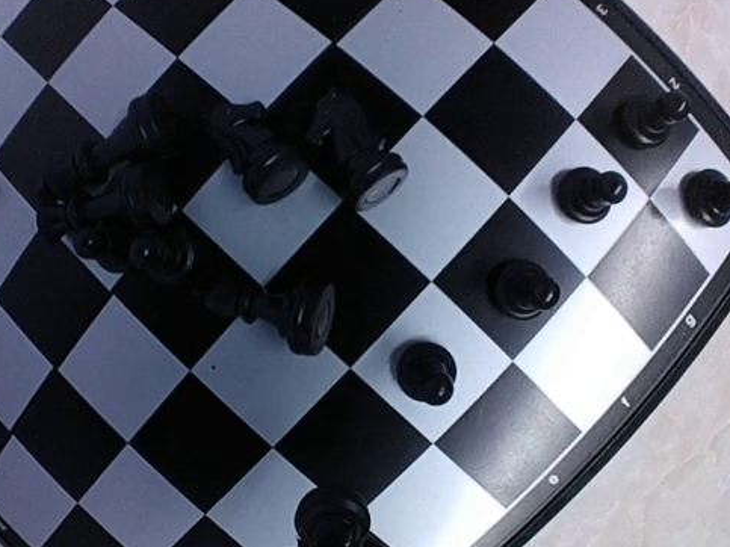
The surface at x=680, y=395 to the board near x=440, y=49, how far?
~13.7 centimetres
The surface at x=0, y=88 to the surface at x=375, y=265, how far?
~13.5 centimetres
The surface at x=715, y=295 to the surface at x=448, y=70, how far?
~10.6 centimetres
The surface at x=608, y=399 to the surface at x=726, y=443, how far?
~7.0 centimetres
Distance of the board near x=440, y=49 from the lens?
~14.1 centimetres
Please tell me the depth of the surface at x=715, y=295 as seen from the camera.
~14.3 centimetres
